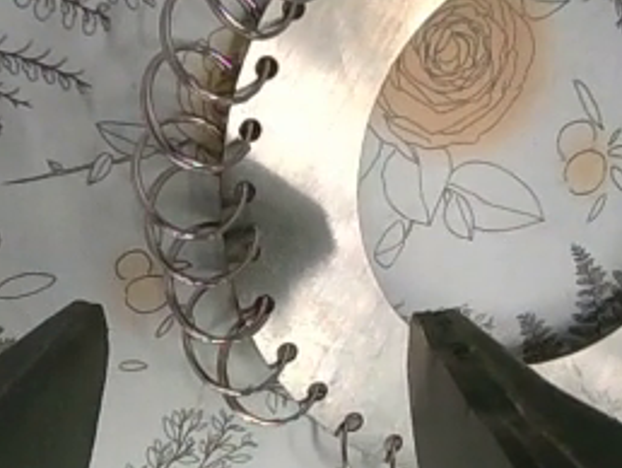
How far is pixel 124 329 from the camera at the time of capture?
177mm

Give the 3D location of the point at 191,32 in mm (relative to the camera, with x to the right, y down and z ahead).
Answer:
(-21, -35, 164)

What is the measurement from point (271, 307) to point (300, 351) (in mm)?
12

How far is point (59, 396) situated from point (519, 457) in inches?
2.29

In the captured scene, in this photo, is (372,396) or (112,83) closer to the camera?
(112,83)

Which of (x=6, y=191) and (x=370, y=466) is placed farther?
(x=370, y=466)

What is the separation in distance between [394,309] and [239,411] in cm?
3.8

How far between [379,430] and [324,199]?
0.056 metres

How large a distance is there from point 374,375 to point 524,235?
4.4 centimetres

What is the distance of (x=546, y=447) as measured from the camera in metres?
0.091

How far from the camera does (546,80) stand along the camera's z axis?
194 mm

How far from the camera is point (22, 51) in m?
0.155

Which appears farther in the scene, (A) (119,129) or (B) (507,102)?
(B) (507,102)

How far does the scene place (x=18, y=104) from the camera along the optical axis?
157mm

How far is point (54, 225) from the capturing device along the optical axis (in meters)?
0.166

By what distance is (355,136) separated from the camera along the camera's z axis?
7.04 inches

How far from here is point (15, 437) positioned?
0.098 meters

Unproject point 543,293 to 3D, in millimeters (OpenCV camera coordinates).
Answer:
(51, 13, 210)

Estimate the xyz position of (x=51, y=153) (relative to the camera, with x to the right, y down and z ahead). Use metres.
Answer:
(-0.045, -0.014, 0.161)

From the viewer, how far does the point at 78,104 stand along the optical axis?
16.1 centimetres

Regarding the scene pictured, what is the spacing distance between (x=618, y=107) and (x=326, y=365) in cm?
8.3
